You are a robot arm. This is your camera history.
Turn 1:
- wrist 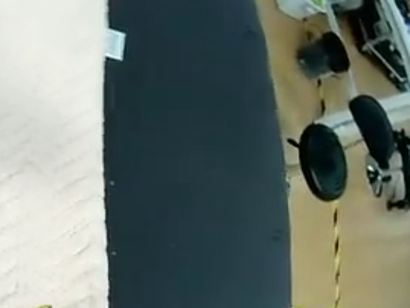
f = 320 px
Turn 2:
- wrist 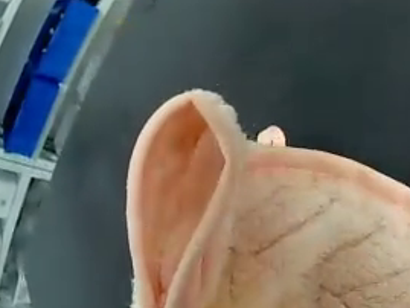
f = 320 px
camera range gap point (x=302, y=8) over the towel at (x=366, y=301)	4 inches.
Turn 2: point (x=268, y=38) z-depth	9 inches.
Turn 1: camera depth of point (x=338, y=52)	64 inches.
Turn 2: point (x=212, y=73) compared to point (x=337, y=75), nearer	Point (x=337, y=75).
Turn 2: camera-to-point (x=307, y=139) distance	8 inches.
